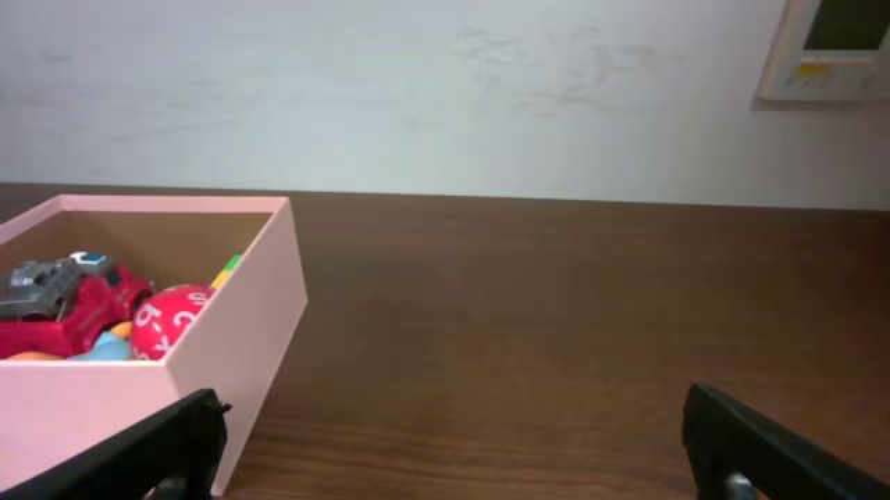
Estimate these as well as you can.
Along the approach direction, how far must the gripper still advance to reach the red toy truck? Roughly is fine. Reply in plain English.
The axial distance from the jaws to the red toy truck is 7 inches.
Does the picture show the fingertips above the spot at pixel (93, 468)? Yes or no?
Yes.
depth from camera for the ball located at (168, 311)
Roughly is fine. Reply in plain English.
The estimated depth of the ball located at (168, 311) from the camera is 10 inches.
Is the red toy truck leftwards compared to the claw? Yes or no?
yes
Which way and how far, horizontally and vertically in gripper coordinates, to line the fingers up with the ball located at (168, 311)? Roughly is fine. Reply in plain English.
In gripper coordinates, pointing the fingers straight at the ball located at (168, 311) calls for a shift of 6 inches to the left and 3 inches down.
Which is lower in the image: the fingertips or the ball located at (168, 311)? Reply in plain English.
The fingertips are lower in the image.
